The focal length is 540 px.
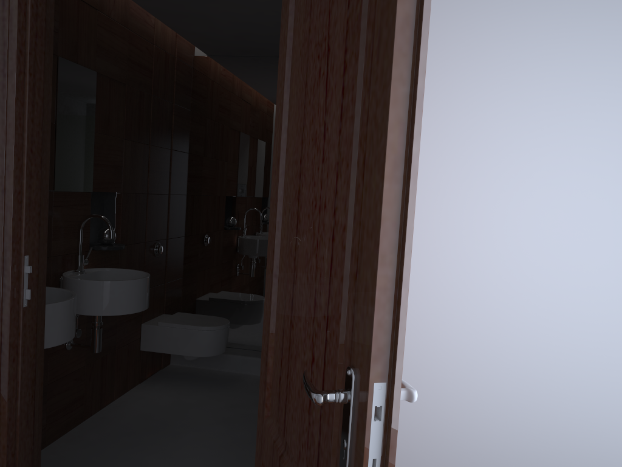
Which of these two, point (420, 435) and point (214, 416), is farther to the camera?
point (214, 416)

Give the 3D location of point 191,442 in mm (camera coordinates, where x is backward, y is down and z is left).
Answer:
(-2830, 1096, 630)

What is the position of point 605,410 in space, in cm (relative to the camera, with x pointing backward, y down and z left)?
(-119, 39, -65)

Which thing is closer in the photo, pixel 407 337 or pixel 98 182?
pixel 407 337

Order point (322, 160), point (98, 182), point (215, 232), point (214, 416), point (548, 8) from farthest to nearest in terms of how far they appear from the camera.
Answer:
point (215, 232)
point (214, 416)
point (98, 182)
point (548, 8)
point (322, 160)

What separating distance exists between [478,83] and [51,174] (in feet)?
6.91

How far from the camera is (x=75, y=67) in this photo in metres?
2.67

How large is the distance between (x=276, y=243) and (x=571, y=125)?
0.69m

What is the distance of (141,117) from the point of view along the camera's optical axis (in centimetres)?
337

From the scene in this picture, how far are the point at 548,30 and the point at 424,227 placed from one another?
0.50 m

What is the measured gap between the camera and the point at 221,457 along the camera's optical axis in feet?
8.82

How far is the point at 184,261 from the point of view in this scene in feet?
13.6

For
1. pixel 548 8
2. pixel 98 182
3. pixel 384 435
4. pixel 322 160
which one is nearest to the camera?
pixel 384 435

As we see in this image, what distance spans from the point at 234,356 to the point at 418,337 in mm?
2896

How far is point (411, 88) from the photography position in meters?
0.59

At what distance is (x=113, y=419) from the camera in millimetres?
3046

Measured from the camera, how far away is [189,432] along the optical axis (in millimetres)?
2939

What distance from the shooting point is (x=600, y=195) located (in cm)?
117

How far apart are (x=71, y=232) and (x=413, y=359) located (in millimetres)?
2104

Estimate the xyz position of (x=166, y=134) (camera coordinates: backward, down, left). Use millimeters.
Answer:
(-3715, -685, 995)

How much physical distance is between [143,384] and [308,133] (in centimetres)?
312

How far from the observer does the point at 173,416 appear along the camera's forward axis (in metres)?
3.13
